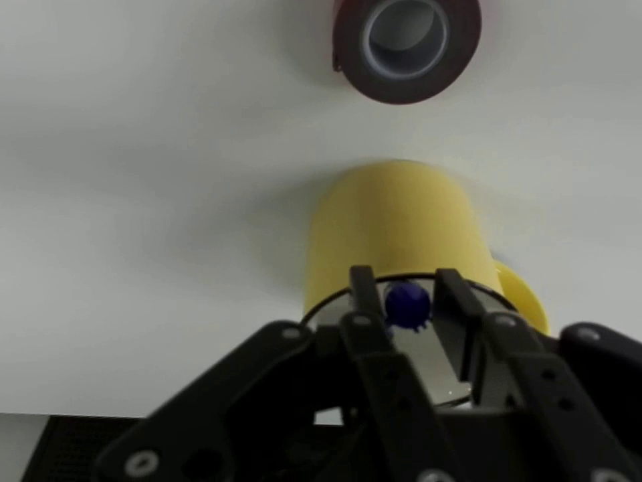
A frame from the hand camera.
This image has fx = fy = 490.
[request] The point at (338, 231) closer than 40 cm to the lens?
[reply] yes
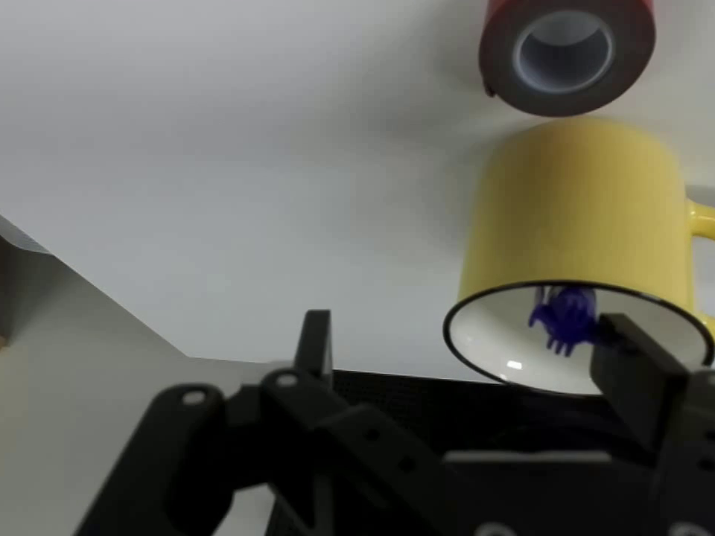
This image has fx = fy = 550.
[request] The point at (391, 232) closer than 13 cm to the lens?
[reply] no
